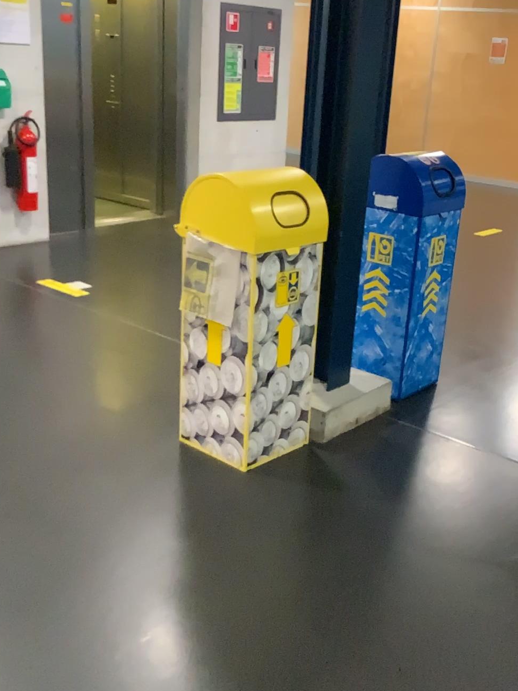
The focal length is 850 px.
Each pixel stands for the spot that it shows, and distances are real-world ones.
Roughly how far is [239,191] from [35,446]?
1.22 metres

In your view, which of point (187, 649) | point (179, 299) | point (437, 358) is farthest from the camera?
point (437, 358)

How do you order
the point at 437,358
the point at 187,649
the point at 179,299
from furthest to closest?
1. the point at 437,358
2. the point at 179,299
3. the point at 187,649

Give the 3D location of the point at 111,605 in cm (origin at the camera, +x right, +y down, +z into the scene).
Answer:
(-40, 71, 235)

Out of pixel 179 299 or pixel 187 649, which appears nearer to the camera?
pixel 187 649

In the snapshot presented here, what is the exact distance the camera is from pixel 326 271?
11.2ft

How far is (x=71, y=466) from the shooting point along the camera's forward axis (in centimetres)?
310

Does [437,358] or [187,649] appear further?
[437,358]

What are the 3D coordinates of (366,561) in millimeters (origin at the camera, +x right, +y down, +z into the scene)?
(329, 664, 2607)

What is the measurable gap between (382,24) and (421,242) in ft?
3.11

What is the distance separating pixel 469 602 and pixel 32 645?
1207mm

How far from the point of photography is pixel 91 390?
3.76 metres

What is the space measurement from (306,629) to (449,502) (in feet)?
2.93

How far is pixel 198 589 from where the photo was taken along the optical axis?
2446 mm

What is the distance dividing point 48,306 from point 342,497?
8.16 feet

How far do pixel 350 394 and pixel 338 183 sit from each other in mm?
921

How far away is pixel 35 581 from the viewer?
2441 mm

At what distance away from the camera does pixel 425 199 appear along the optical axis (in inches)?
142

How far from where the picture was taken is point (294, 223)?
294 cm

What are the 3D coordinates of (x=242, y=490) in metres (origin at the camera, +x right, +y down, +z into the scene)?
(-0.06, 0.51, 3.01)

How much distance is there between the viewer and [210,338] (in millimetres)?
3075

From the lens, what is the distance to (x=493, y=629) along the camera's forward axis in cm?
232
